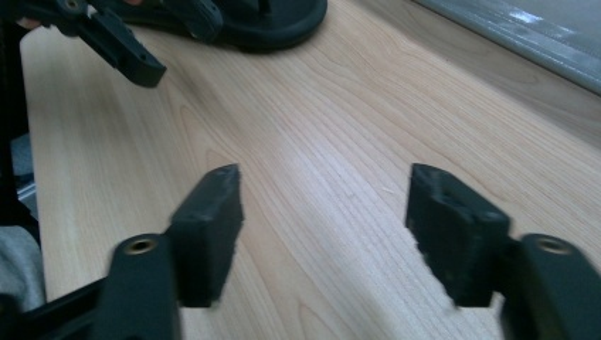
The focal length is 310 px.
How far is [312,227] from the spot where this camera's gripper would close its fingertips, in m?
0.077

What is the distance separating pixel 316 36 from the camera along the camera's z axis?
286 mm

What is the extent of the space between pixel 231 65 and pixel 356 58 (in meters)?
0.112

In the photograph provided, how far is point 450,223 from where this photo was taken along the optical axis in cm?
7.6

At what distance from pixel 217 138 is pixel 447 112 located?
16.8 centimetres

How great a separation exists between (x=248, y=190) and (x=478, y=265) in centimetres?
15.4

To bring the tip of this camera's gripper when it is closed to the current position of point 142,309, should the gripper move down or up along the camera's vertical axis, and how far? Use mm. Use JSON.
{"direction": "down", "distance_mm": 18}

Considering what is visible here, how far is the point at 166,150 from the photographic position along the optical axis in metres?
0.235

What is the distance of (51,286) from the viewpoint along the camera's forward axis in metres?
0.188

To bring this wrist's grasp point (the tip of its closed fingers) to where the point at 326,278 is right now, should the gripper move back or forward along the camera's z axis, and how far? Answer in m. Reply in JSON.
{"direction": "forward", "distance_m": 0.054}

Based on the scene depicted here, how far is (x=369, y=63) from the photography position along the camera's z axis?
25.5 cm

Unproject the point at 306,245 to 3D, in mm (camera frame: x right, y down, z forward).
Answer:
(4, 44, 179)

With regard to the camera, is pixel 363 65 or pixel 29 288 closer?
pixel 29 288

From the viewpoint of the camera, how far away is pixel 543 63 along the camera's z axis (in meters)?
0.224

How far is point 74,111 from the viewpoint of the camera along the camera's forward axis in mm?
278

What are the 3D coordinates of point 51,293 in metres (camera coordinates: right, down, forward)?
(-0.151, 0.076, 0.186)

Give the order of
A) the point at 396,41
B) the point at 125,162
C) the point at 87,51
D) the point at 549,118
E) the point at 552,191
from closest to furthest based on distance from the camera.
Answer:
the point at 552,191 → the point at 549,118 → the point at 125,162 → the point at 396,41 → the point at 87,51

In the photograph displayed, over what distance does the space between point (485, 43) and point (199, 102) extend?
0.240 meters

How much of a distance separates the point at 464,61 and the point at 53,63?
404 millimetres

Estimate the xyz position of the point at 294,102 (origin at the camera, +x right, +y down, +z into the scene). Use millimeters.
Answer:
(-4, -53, 242)

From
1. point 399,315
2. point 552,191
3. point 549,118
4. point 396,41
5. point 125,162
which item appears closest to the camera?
point 399,315

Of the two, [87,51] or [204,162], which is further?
[87,51]

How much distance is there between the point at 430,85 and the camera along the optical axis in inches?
9.13

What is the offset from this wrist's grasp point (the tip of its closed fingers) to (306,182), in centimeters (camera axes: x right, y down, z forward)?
(-0.4, 0.2, 8.9)

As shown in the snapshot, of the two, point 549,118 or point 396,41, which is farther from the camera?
point 396,41

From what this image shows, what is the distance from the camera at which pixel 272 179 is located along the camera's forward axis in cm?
20.7
